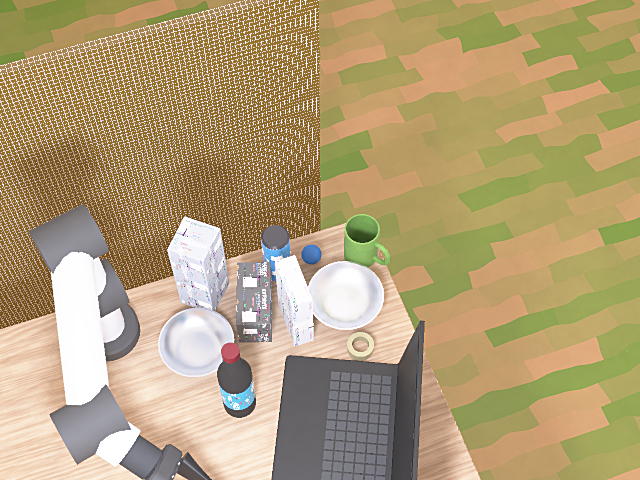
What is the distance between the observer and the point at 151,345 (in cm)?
199.5

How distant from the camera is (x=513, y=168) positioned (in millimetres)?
3061

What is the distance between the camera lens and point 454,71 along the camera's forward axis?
3241 mm

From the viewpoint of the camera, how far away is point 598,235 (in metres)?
2.947

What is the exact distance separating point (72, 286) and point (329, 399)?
522 mm

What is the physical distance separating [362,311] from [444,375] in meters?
0.783

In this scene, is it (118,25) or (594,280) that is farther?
(118,25)

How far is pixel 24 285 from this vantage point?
8.156ft

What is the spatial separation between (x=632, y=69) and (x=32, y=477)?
2220mm

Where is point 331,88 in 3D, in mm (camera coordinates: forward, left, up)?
(3210, -35, 460)

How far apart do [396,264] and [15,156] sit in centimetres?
117.5

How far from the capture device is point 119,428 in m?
1.646

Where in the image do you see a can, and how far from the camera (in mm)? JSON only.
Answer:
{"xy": [275, 246], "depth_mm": 1948}

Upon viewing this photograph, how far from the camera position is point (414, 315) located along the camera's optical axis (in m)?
2.825

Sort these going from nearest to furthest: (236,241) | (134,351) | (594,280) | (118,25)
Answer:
(134,351) < (236,241) < (594,280) < (118,25)

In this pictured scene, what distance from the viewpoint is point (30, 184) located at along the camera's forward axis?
7.137ft

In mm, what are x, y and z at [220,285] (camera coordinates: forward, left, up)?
(2004, 189, -86)

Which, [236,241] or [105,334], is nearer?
[105,334]

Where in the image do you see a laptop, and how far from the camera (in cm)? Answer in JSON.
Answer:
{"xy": [350, 418], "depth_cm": 190.7}
